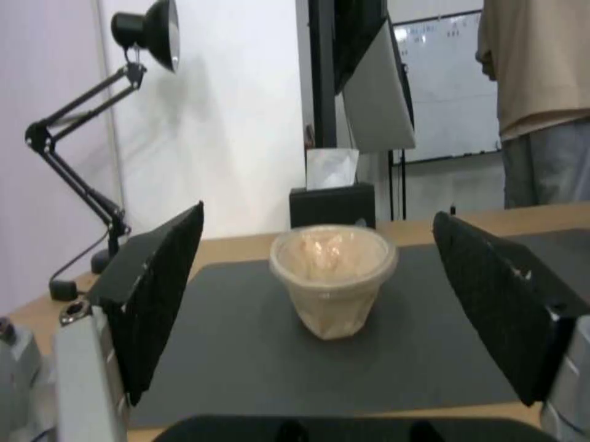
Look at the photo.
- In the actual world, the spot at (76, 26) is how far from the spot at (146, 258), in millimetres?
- 992 millimetres
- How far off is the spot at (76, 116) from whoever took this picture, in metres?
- 0.675 metres
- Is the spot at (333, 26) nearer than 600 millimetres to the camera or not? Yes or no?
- No
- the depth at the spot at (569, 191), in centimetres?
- 99.0 centimetres
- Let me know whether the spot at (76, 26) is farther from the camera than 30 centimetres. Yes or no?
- Yes
